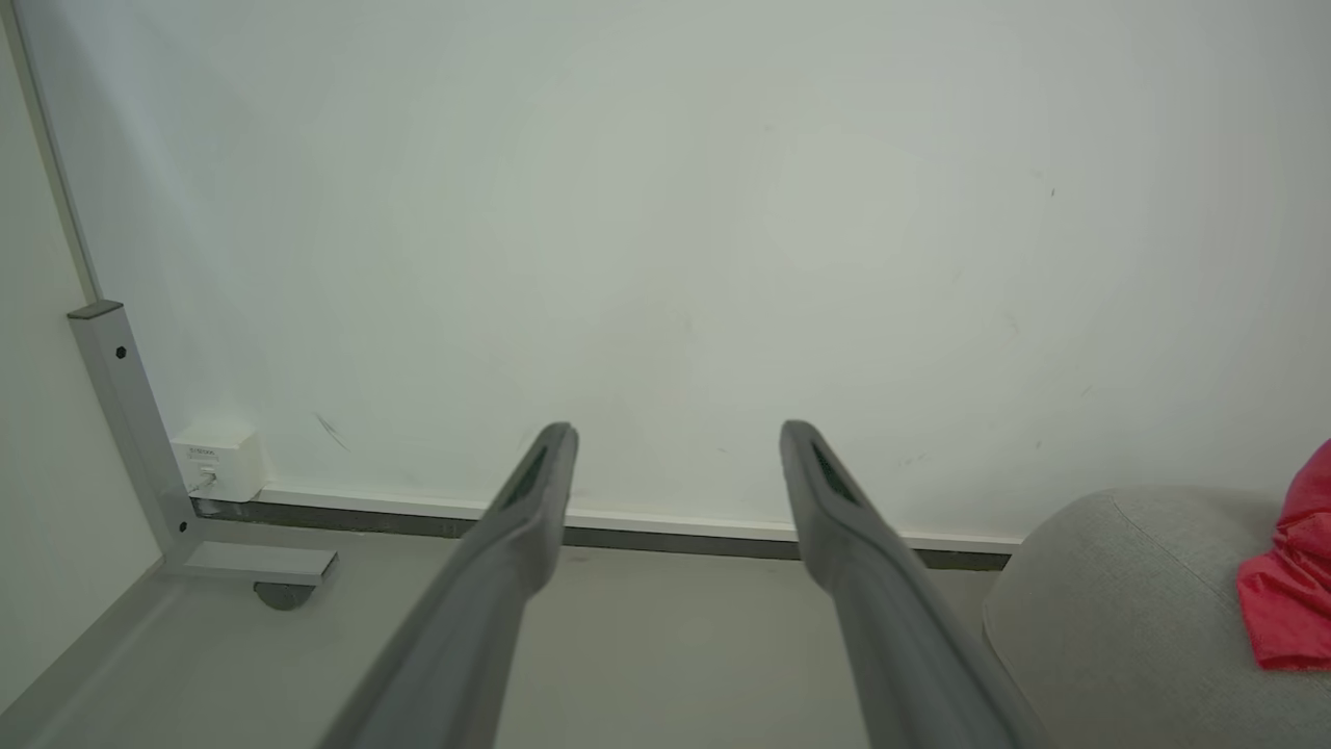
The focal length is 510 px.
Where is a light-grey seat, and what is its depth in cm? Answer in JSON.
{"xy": [1116, 633], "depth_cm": 45.0}
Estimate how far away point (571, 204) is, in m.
0.571
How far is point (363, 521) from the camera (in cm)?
73.9
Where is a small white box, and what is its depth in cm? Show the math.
Position in the image: (219, 456)
Opposite edges: (218, 423), (218, 499)
Apparent size = 499 - 423 = 76 px
Real size ~ 10.4 cm
Depth = focal length * real size / apparent size = 510 * 10.4 / 76 = 69.8 cm
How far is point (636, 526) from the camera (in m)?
0.776
